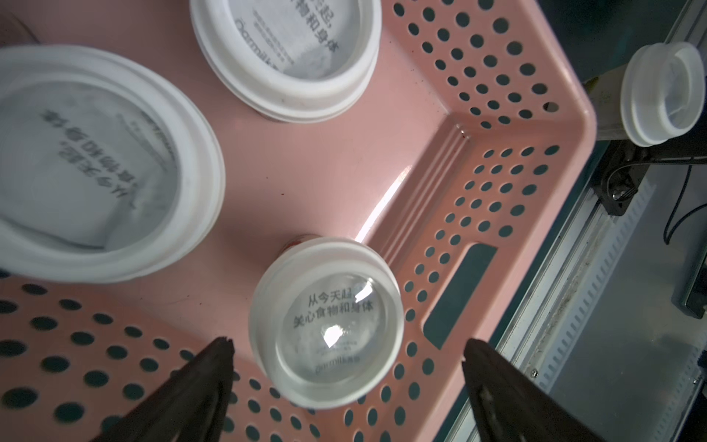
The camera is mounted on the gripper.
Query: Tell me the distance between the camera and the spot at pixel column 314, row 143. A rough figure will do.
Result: 17 centimeters
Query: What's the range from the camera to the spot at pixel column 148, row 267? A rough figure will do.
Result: 9 centimeters
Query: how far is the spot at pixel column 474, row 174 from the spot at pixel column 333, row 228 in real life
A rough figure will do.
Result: 12 centimeters
